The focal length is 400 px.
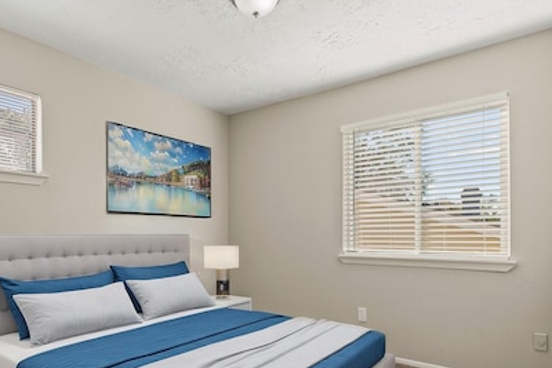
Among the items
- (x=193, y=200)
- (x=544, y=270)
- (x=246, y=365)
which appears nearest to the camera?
(x=246, y=365)

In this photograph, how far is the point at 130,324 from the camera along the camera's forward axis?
274cm

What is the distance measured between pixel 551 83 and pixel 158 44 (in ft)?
9.79

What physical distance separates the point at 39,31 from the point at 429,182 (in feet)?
11.3

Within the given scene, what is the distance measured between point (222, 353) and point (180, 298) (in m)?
1.21

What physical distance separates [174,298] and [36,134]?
68.6 inches

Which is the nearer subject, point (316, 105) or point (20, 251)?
point (20, 251)

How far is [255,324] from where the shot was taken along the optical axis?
2.89m

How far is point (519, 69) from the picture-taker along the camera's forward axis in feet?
11.5

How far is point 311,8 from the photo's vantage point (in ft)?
9.36

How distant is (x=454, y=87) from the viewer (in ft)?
12.2

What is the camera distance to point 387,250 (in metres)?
3.97

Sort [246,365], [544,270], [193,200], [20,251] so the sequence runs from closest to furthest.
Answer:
[246,365]
[20,251]
[544,270]
[193,200]

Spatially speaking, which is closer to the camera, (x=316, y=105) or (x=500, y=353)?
(x=500, y=353)

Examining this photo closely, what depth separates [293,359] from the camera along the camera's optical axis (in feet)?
7.05

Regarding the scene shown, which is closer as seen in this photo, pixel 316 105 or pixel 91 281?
pixel 91 281

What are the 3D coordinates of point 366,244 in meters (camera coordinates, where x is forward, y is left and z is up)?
(4.07, -0.87, -0.62)

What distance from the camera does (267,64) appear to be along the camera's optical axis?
12.1 ft

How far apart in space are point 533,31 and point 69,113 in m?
3.67

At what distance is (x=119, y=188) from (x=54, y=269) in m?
1.00

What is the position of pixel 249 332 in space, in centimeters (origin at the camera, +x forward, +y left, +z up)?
(266, 19, -103)

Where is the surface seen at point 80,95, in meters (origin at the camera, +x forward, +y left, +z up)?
(3.34, 1.70, 0.77)

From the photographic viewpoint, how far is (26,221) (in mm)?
2820
